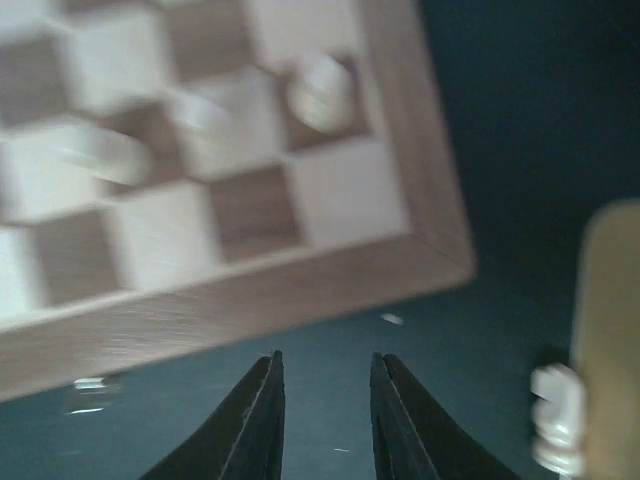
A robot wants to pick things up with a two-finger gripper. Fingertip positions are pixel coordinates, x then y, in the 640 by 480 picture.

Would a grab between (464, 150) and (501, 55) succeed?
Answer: No

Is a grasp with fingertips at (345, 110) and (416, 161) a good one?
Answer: No

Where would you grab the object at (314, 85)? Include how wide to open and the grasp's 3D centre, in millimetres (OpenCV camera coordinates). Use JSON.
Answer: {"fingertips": [[303, 150], [337, 52]], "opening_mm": 32, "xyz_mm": [1, -44, 123]}

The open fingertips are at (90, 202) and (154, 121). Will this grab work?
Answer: Yes

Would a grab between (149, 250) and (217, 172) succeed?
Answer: No

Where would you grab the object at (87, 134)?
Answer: [[77, 125], [151, 196]]

